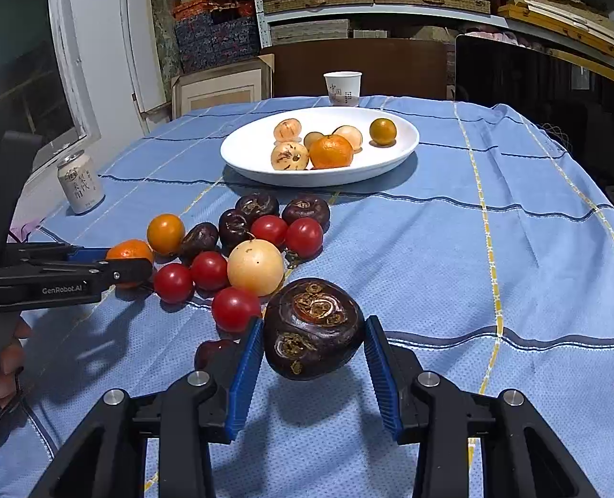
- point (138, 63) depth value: 46 inches
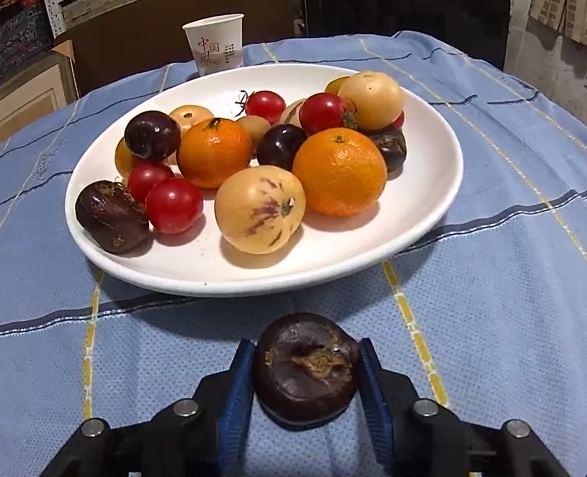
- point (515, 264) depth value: 6 inches
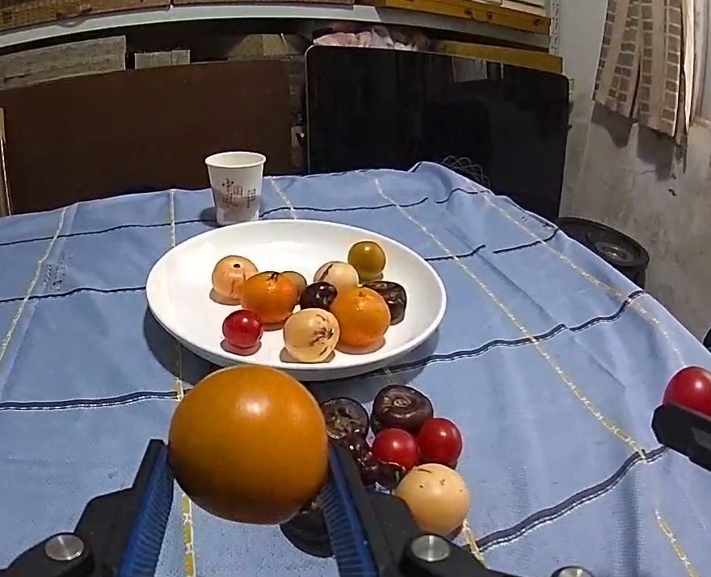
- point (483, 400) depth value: 14 inches
